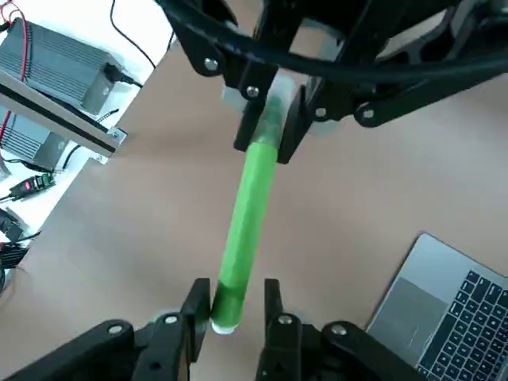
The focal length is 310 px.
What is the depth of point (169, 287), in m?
0.556
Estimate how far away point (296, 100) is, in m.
0.144
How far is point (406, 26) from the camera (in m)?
0.103
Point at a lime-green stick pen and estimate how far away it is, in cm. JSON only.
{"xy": [262, 152], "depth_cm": 14.1}
